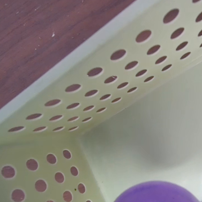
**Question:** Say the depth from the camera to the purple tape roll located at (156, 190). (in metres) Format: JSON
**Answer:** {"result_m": 0.076}

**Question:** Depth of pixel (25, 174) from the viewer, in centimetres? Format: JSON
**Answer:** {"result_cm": 13.6}

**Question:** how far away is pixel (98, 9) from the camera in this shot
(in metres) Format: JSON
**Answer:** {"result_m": 0.190}

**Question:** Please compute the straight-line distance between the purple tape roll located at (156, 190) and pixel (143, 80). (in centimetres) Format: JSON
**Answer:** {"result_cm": 7.7}

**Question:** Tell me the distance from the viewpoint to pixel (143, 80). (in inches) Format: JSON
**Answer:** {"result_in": 5.3}

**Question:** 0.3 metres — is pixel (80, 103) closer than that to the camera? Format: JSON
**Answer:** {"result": true}

